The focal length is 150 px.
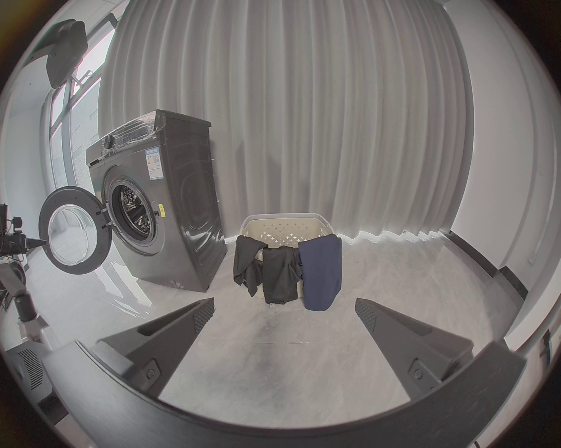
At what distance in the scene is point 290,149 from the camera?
888 mm

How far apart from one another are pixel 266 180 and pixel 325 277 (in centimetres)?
76.2

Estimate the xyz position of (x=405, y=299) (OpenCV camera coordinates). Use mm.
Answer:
(678, 419, 632)

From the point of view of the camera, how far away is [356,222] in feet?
3.619

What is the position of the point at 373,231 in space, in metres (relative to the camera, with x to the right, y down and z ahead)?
(0.786, 0.068, 1.174)

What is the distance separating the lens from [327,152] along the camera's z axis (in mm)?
920

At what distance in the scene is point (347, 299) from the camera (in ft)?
2.241

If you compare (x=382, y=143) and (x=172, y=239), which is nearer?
(x=172, y=239)

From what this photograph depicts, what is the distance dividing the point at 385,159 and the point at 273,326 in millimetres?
1251

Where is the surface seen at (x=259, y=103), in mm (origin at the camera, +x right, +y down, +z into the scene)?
(-138, -748, 792)

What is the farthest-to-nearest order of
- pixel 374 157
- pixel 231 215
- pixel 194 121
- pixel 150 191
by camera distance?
pixel 231 215, pixel 374 157, pixel 194 121, pixel 150 191

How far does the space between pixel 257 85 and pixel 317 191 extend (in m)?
0.791

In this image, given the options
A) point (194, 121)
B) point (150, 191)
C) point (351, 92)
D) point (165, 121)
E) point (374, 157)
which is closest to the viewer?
point (165, 121)

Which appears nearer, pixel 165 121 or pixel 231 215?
pixel 165 121

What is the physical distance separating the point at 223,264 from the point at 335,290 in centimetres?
69.6

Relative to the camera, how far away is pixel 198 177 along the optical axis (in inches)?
25.36

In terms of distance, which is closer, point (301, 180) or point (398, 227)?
point (301, 180)

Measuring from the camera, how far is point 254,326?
57.2 centimetres

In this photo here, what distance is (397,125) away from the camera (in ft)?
2.521

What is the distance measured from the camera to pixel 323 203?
1.080 m

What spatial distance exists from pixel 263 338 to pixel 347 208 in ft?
3.247

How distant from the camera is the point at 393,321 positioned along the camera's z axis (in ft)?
0.198

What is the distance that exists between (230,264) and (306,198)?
0.669 meters
